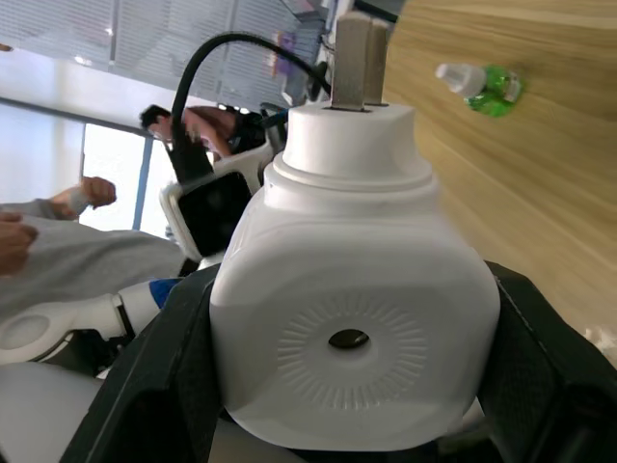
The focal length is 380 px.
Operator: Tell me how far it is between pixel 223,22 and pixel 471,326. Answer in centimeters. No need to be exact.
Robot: about 148 cm
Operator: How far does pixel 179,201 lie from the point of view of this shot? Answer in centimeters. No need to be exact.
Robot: about 21 cm
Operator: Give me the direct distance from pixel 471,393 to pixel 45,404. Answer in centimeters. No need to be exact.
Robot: about 26 cm
